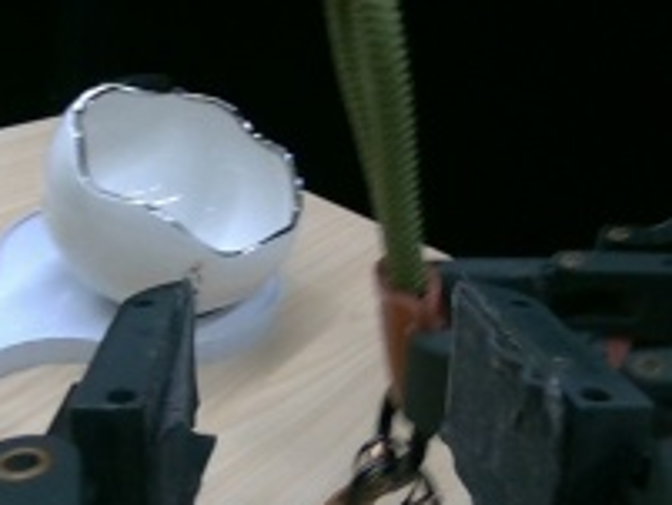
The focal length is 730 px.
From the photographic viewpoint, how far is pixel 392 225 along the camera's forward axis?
15.8cm

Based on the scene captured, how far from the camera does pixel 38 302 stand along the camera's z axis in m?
0.36

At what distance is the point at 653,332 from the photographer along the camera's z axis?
0.19 m

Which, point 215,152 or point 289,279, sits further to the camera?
point 289,279

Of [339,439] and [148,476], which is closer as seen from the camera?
[148,476]

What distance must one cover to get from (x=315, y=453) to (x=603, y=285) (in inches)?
7.39

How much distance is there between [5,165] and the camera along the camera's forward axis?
1.724ft

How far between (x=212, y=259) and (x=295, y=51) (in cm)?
88.0

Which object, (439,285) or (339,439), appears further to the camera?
(339,439)

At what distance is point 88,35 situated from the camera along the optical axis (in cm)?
132.0

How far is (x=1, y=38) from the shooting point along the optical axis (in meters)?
1.35

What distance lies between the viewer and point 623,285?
186 millimetres

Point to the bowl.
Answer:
(175, 215)

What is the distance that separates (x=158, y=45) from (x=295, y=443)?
1121mm

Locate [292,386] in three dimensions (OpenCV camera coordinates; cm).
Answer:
(-2.3, 7.0, 37.4)

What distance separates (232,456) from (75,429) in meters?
0.26

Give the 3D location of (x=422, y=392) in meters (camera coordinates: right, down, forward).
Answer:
(0.018, 0.030, 0.156)

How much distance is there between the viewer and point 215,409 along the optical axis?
0.35 meters
